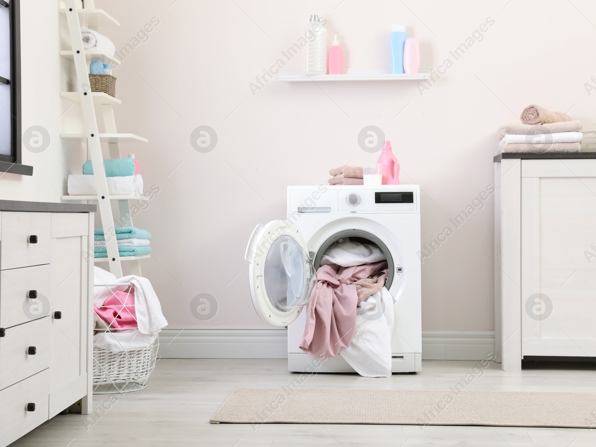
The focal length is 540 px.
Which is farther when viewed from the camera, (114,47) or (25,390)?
(114,47)

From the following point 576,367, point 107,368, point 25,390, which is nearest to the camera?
point 25,390

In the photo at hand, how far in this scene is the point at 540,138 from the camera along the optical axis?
265 cm

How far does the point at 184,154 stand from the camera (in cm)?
303

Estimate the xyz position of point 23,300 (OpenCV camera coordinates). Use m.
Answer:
(-0.80, 0.22, 1.56)

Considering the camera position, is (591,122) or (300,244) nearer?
(300,244)

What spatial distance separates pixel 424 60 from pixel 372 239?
108cm

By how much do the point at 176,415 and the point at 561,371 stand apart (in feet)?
6.02

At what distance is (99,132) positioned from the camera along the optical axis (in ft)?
9.67

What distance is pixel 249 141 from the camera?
302 centimetres

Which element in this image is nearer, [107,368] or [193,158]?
[107,368]

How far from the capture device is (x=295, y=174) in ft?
9.88

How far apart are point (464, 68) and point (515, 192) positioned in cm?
78

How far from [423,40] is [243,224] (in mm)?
1410

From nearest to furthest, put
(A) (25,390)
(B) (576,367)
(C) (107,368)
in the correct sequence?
(A) (25,390) < (C) (107,368) < (B) (576,367)

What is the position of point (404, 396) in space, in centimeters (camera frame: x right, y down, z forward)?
(43, 70, 221)

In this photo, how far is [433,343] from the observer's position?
2.95 metres

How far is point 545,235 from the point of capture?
2.63m

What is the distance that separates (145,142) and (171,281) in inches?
30.9

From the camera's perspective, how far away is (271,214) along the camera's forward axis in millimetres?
3011

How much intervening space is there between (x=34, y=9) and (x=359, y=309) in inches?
78.4

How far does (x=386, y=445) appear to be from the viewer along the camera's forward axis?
1711mm

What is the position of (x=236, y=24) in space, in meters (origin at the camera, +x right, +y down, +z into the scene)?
(-0.34, -1.11, 3.01)
